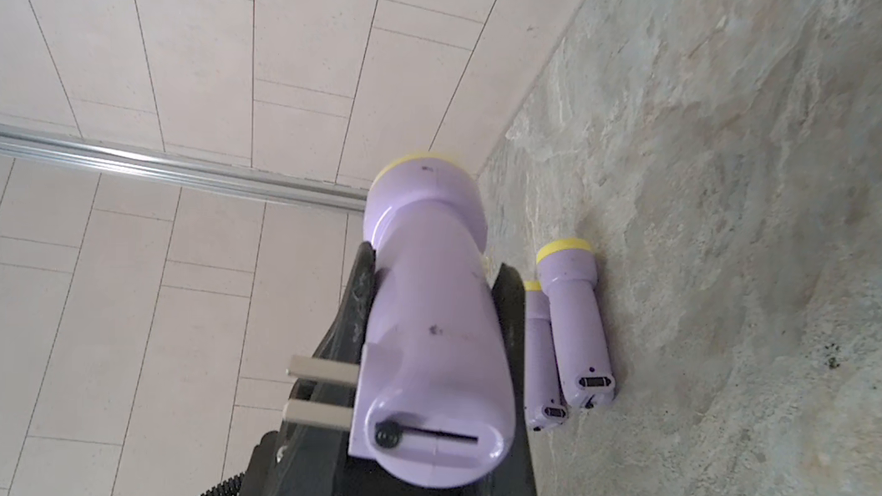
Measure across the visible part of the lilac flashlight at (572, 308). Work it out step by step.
Actual size: about 12.6 cm
Endpoints: (562, 239), (588, 407)
Size in the image = sqrt((588 - 562)^2 + (407 - 239)^2) = 170 px
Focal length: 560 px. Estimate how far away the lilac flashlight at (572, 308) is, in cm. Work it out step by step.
Distance = focal length * actual size / size in the image = 560 * 12.6 / 170 = 41.5 cm
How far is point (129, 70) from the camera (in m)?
0.712
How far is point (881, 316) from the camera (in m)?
0.241
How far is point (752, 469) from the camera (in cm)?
29.5
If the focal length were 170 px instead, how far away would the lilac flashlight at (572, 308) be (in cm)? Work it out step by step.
Distance = focal length * actual size / size in the image = 170 * 12.6 / 170 = 12.6 cm
